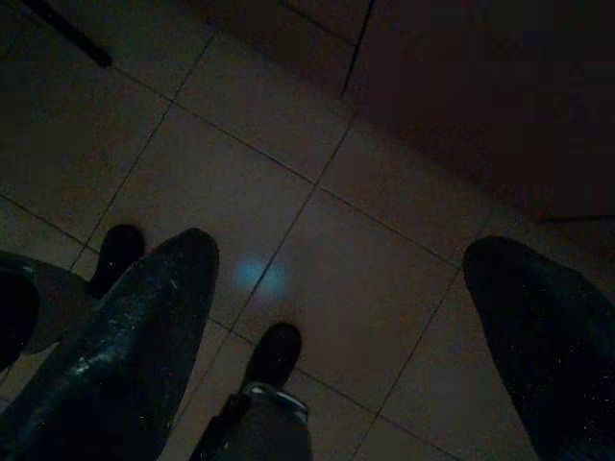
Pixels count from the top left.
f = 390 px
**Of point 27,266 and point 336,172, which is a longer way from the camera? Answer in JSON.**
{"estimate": "point 336,172"}

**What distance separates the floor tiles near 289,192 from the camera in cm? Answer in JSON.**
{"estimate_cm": 70.3}

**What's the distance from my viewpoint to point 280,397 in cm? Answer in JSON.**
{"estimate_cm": 32.8}

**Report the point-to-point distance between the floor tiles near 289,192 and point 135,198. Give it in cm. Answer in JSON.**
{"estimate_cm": 27.8}

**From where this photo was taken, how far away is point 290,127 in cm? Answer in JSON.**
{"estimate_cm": 70.3}

